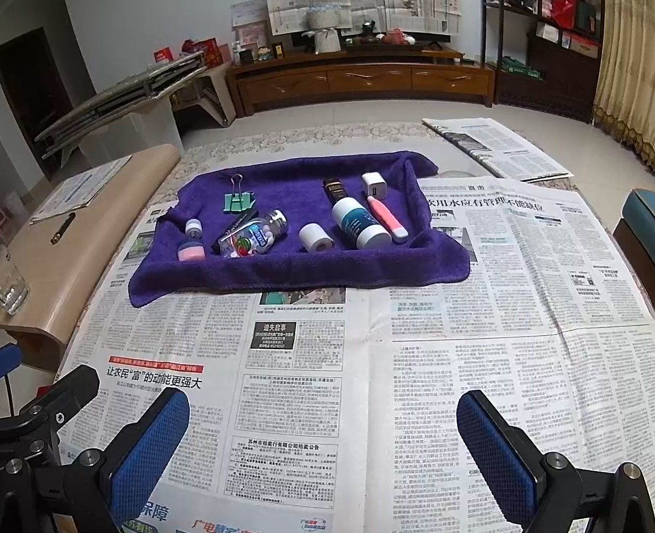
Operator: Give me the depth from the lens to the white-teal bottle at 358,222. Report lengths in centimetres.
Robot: 33.0 cm
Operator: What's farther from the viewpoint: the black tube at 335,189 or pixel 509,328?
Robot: The black tube at 335,189
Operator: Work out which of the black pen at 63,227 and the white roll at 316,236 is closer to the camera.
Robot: The white roll
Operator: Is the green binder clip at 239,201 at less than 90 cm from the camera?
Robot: Yes
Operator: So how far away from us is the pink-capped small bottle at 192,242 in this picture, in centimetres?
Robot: 36.9 cm
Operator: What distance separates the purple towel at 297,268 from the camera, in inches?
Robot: 12.2 in
